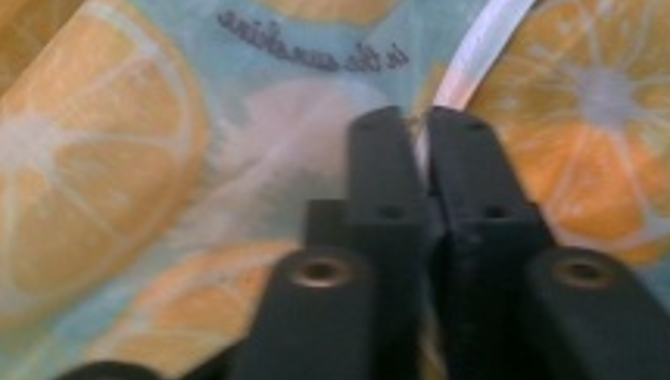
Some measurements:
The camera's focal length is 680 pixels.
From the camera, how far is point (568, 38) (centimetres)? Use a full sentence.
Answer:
From the lens, point (568, 38) is about 12 cm away.
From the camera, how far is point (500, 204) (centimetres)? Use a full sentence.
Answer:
From the lens, point (500, 204) is about 8 cm away.
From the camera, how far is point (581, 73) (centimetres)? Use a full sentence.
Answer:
From the lens, point (581, 73) is about 12 cm away.
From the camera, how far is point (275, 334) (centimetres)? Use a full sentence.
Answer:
From the lens, point (275, 334) is about 6 cm away.
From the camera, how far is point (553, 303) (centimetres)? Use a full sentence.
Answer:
From the lens, point (553, 303) is about 7 cm away.
